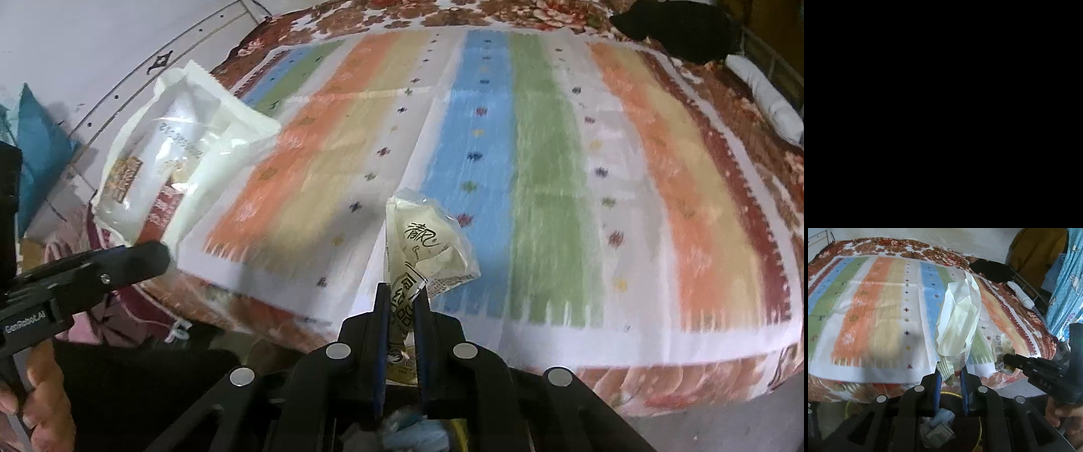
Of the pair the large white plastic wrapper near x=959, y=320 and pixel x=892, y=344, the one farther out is pixel x=892, y=344.
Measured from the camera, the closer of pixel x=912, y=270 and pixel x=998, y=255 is pixel x=912, y=270.
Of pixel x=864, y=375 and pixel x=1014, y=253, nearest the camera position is pixel x=864, y=375.
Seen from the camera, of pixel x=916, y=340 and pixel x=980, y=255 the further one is pixel x=980, y=255.
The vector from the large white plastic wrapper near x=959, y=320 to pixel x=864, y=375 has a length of twenty-eight centimetres.
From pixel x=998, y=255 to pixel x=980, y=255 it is twenty-five centimetres.
